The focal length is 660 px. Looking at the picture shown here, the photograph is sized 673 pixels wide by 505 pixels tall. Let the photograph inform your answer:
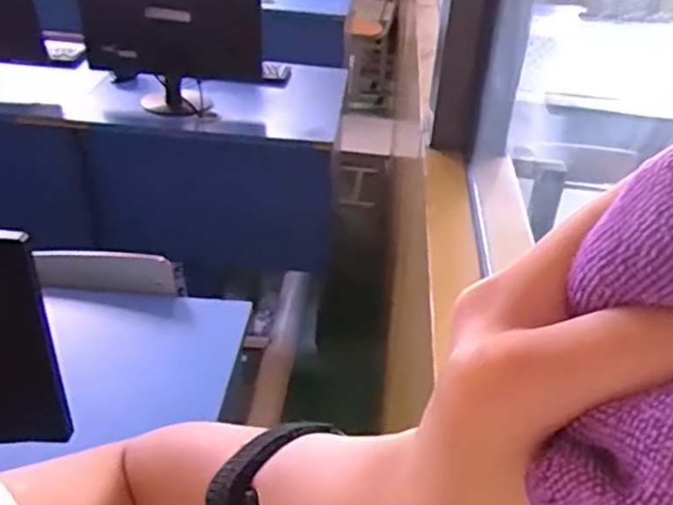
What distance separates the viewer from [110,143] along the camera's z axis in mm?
1695

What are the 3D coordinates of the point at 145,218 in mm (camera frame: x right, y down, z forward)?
(-532, -95, 1913)

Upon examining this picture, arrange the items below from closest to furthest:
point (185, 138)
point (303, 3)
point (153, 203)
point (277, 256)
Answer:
1. point (185, 138)
2. point (153, 203)
3. point (277, 256)
4. point (303, 3)

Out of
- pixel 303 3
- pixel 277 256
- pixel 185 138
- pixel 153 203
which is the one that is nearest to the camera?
pixel 185 138

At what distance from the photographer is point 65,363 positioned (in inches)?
41.31

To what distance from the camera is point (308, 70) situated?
2.027 meters

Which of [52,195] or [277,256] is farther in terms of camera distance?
[277,256]

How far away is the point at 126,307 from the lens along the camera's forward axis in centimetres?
109.2

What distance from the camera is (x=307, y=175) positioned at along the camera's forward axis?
5.843 ft

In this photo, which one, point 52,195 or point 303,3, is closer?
point 52,195

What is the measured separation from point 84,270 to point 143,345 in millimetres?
175

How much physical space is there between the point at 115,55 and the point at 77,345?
3.006 feet

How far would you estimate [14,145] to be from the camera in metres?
1.693

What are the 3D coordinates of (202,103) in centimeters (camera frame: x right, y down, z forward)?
(-36.1, -40.5, 184.0)

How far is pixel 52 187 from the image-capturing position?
1817 millimetres

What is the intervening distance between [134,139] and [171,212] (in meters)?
0.277

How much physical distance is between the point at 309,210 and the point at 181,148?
0.390m

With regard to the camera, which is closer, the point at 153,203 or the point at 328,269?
the point at 153,203

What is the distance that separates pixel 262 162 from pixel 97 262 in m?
0.679

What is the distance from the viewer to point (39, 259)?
1.113 meters

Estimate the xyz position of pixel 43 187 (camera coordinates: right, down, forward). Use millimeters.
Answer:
(-765, -170, 1813)

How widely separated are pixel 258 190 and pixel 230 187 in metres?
0.074

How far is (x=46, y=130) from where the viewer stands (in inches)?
65.07
